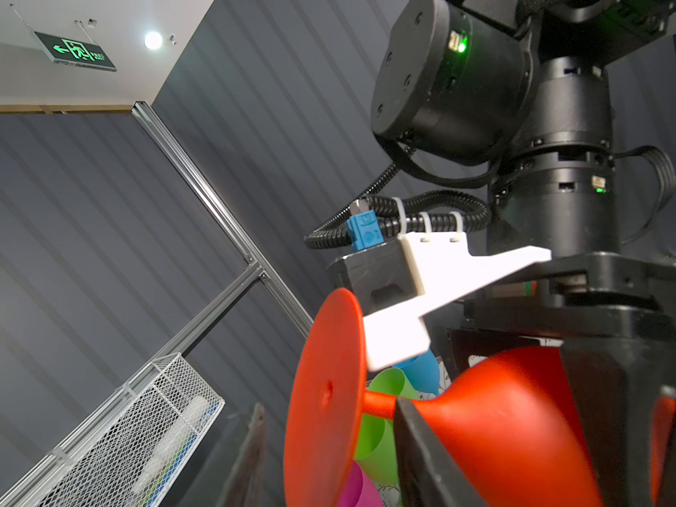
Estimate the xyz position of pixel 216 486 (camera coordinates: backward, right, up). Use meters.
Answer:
(-0.061, -0.026, -0.047)

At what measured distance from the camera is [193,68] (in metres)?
0.66

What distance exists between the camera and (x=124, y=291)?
0.52 m

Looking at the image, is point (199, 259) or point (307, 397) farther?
point (199, 259)

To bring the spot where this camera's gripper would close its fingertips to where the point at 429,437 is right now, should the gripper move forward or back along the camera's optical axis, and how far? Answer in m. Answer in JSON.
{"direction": "back", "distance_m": 0.018}

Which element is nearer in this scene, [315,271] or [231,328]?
[231,328]

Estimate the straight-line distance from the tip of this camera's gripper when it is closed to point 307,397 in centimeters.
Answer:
2.8

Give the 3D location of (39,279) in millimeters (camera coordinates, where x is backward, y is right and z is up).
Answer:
(-425, -465, -38)

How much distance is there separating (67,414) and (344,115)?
67.3 centimetres

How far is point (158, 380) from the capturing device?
38.9cm

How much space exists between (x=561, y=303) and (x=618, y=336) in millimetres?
20

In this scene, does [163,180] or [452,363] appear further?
[163,180]

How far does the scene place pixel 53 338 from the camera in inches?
16.17

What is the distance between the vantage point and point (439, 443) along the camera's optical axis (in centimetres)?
7.4

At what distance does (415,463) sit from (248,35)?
2.445 feet

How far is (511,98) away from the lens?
0.429ft

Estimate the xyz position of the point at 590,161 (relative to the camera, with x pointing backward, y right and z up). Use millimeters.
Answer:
(-138, 119, 41)

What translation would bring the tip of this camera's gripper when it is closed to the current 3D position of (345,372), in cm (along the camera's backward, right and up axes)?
(-0.2, 0.6, 1.4)

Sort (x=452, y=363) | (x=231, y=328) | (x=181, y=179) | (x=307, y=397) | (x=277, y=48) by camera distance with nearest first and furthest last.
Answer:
(x=307, y=397)
(x=452, y=363)
(x=277, y=48)
(x=231, y=328)
(x=181, y=179)

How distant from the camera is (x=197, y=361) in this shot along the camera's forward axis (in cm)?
57.3

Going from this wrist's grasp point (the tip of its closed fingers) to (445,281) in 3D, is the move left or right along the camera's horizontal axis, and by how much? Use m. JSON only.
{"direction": "right", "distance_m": 0.048}

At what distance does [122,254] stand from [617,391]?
683 mm

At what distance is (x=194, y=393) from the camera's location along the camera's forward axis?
41.7cm

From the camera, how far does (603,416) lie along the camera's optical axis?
96 mm

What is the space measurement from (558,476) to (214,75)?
2.639ft

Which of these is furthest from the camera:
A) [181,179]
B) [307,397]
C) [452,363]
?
[181,179]

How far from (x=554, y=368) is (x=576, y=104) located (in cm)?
11.8
